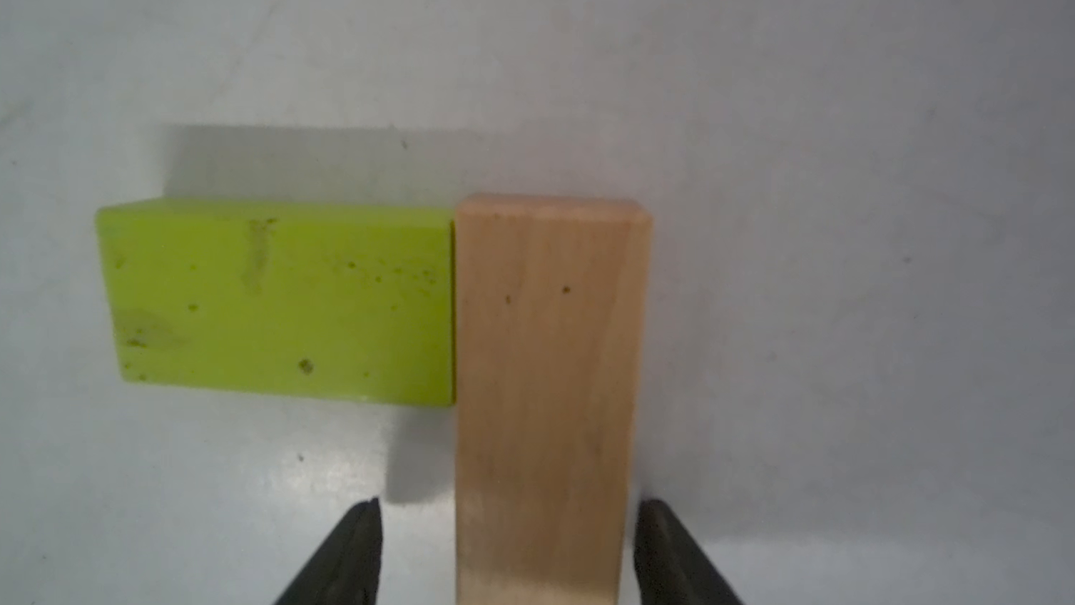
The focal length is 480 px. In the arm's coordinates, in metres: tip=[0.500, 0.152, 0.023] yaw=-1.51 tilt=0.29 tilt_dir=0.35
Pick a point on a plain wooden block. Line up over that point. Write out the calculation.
Plain wooden block: pixel (546, 420)
Spot straight below the gripper: (510, 527)
Gap right in the image ≈ 0.006 m
Gap up in the image ≈ 0.029 m
Image right, in the arm's axes = (cos(yaw), sin(yaw)) = (cos(-1.51), sin(-1.51)) = (0.061, -0.998)
Image up, in the arm's axes = (-sin(yaw), cos(yaw)) = (0.998, 0.061)
Move = gap right × image right + gap up × image up = 0.006 × (0.061, -0.998) + 0.029 × (0.998, 0.061) = (0.029, -0.004) m
Goal = tip + move = (0.500, 0.152) + (0.029, -0.004) = (0.529, 0.148) m
Length of the move = √(0.029² + (-0.004)²) = 0.029 m
Lined up already (within 0.02 m)? 0.029 ≥ 0.02, so no
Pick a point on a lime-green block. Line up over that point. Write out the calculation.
Lime-green block: pixel (278, 301)
Spot straight below the gripper: (510, 527)
Gap right in the image ≈ -0.037 m
Gap up in the image ≈ 0.045 m
Image right, in the arm's axes = (cos(yaw), sin(yaw)) = (cos(-1.51), sin(-1.51)) = (0.061, -0.998)
Image up, in the arm's axes = (-sin(yaw), cos(yaw)) = (0.998, 0.061)
Move = gap right × image right + gap up × image up = -0.037 × (0.061, -0.998) + 0.045 × (0.998, 0.061) = (0.043, 0.040) m
Goal = tip + move = (0.500, 0.152) + (0.043, 0.040) = (0.543, 0.192) m
Length of the move = √(0.043² + 0.040²) = 0.059 m
Lined up already (within 0.02 m)? 0.059 ≥ 0.02, so no
